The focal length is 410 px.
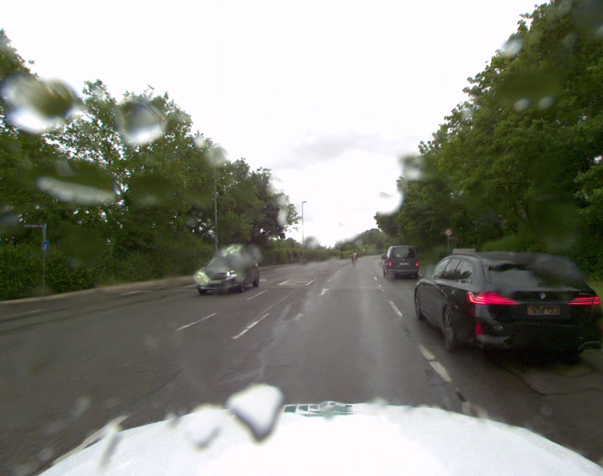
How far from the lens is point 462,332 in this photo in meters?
5.07

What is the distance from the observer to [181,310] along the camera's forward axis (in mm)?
11369

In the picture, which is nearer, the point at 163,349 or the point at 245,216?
the point at 163,349

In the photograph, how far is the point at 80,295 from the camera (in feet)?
62.7

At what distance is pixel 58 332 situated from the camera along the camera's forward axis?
8714 millimetres

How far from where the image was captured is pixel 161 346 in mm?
6875

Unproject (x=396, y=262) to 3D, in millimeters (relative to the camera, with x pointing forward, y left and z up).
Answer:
(22061, -5103, -1310)

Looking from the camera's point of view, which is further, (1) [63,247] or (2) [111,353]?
(1) [63,247]

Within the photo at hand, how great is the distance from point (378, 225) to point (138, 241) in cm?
5381

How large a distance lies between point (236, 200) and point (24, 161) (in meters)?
24.6

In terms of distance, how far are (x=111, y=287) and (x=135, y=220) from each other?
6.17m

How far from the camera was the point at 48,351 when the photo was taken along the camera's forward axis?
270 inches

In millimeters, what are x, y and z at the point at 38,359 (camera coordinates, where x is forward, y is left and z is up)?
(6270, 3936, -1807)

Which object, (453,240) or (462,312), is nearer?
(462,312)

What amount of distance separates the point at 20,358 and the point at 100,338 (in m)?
1.49

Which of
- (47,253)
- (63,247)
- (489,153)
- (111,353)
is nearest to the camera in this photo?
(111,353)

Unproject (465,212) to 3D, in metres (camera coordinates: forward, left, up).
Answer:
(34.74, -13.85, 2.13)

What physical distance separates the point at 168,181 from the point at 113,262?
5.81m

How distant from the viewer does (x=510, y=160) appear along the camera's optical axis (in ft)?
46.0

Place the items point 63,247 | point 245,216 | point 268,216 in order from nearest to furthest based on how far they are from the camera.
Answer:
1. point 63,247
2. point 245,216
3. point 268,216

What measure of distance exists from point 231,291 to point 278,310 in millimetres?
5510

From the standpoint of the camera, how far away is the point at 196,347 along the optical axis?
6.71 meters

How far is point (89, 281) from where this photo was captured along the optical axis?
69.4ft
